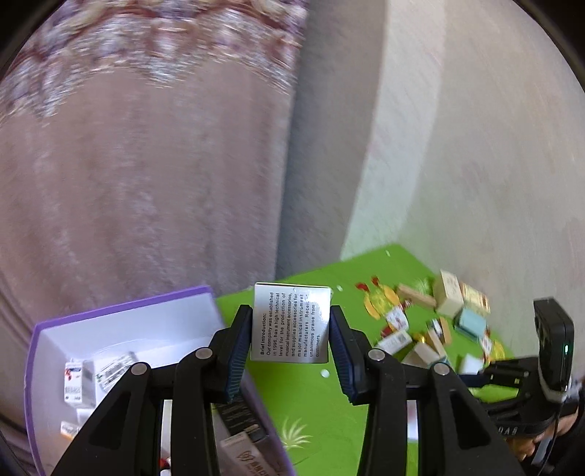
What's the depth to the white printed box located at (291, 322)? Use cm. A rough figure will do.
11

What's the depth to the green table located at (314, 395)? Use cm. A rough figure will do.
28

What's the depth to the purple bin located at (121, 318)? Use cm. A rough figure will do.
23

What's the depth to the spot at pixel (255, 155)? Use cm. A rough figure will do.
49

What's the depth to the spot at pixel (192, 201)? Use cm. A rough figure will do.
47

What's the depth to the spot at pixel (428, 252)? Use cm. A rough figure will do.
55

